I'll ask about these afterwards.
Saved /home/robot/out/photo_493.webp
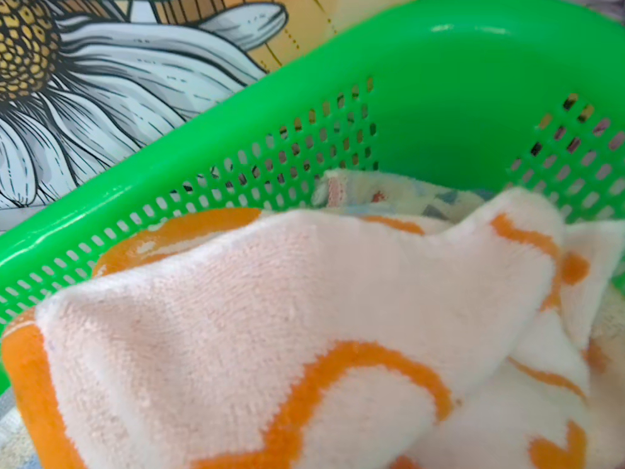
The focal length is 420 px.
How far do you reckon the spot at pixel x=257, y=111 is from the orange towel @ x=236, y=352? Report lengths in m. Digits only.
0.133
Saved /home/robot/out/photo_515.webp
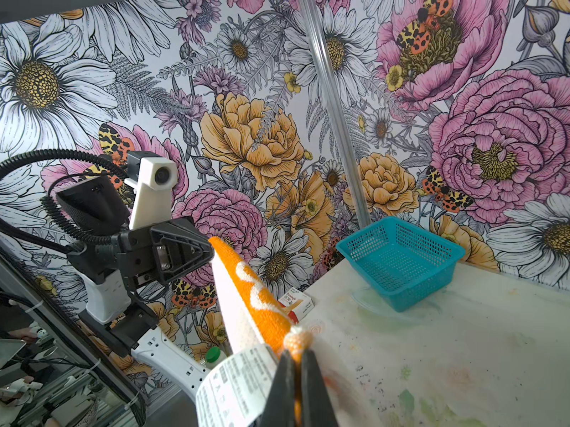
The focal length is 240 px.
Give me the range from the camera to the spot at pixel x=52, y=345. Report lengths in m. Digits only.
0.619
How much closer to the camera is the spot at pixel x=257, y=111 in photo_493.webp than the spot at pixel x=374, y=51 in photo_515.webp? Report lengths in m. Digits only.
0.515
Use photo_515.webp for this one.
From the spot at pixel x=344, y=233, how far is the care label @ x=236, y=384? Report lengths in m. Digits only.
0.991
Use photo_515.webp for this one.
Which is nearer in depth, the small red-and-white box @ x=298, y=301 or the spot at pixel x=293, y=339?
spot at pixel x=293, y=339
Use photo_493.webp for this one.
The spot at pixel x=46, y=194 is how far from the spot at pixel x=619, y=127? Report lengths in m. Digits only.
0.352
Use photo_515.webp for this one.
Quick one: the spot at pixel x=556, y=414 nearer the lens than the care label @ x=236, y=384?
no
